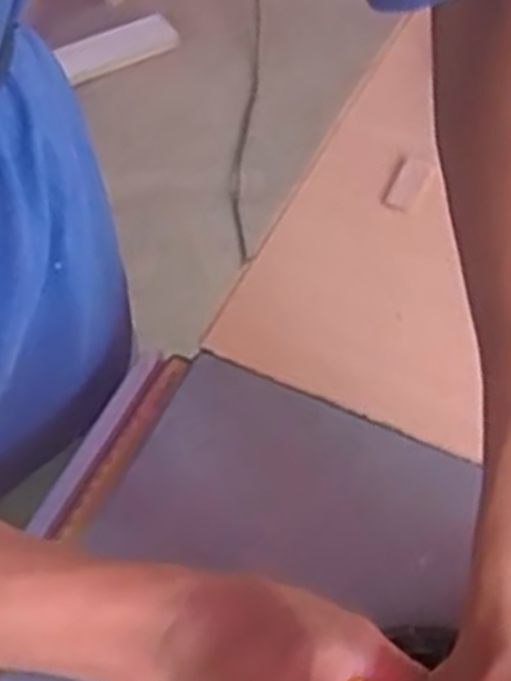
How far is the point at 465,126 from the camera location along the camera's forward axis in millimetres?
351

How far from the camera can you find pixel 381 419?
0.556 m

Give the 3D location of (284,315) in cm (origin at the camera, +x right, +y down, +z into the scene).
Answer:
(1.7, -1.3, 59.7)

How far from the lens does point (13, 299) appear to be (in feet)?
1.667

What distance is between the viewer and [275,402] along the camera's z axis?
0.557m

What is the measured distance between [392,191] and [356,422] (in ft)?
0.550

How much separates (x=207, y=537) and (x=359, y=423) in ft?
0.342

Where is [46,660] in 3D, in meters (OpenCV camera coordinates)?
(-0.086, 0.131, 0.414)

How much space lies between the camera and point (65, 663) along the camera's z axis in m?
0.417

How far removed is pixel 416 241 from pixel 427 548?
20.0cm

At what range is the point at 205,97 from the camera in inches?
72.08

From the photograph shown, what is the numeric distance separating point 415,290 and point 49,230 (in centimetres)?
21.2

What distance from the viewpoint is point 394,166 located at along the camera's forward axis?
0.660 m

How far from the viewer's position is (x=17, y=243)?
1.646 ft

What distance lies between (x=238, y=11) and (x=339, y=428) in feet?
4.938

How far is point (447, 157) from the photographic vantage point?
36.9 cm

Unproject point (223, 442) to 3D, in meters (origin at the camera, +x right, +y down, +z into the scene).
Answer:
(-0.017, 0.054, 0.540)

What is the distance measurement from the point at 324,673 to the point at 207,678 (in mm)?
51
